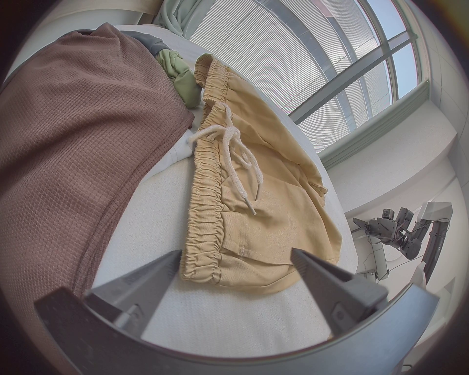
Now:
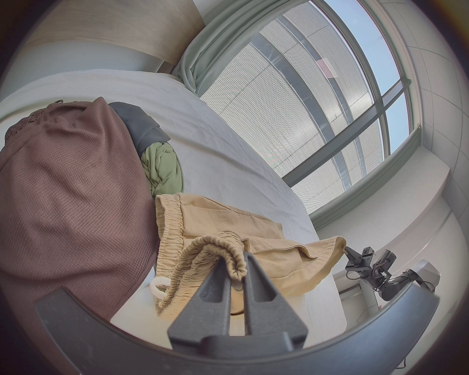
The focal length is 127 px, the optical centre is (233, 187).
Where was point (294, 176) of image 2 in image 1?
[300, 112]
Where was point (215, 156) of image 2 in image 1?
hidden
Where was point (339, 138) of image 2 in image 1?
[342, 76]
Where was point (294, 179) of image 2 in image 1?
[300, 115]
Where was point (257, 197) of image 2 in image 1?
hidden
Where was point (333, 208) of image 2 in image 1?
[340, 148]
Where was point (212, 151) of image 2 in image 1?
hidden
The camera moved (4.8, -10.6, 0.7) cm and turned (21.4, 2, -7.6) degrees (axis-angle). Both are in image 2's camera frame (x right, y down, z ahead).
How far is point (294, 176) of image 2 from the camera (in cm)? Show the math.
In image 1: (300, 112)
Lens distortion: too large to triangulate
Depth: about 141.7 cm
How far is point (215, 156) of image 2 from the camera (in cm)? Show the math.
In image 1: hidden, so can't triangulate
Depth: about 44.1 cm
